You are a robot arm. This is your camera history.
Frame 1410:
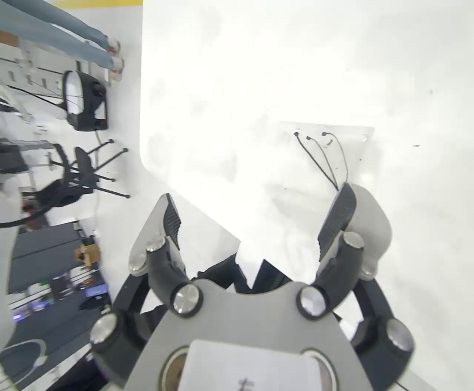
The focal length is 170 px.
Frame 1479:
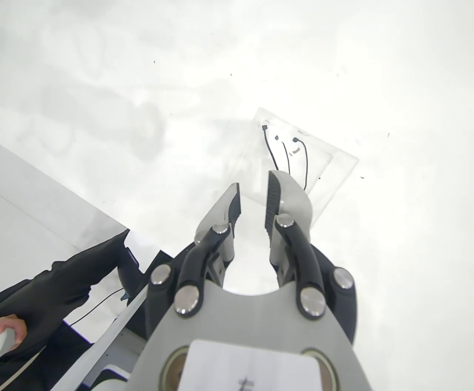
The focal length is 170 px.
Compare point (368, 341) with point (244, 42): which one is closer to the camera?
Point (244, 42)

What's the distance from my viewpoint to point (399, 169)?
Approx. 17.1 cm

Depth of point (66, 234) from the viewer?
Approx. 108.2 cm

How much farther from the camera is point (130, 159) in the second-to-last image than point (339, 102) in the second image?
190.3 cm

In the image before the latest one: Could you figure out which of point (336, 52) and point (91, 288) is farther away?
Point (91, 288)

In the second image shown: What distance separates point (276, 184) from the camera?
Approx. 10.8 cm

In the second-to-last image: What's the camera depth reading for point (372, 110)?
Approx. 16.9 cm

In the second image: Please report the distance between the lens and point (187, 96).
Approx. 17.1 cm

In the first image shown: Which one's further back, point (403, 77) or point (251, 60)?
Point (251, 60)

